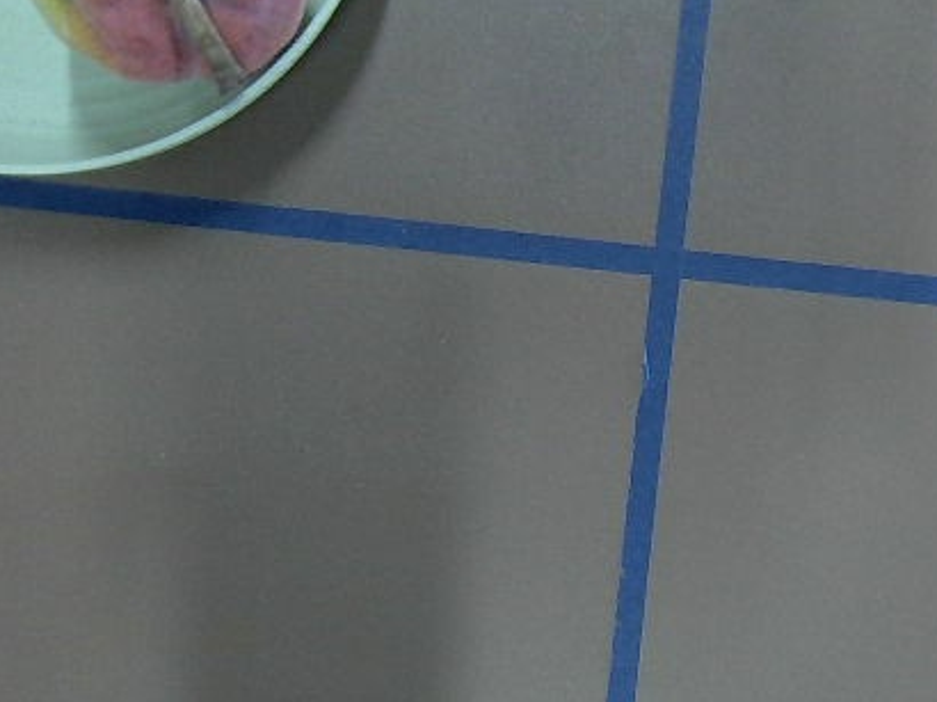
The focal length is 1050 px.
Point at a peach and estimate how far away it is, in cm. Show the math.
Position in the image: (163, 10)
Opposite edges: (44, 14), (302, 14)
Span in the image = 302 − 44 = 258 px
Real span ≈ 7.5 cm
Depth = focal length × real span / span in the image = 1050 × 7.5 / 258 = 30.5 cm
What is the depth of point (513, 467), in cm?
37.5
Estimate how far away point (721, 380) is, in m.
0.376
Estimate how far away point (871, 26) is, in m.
0.375
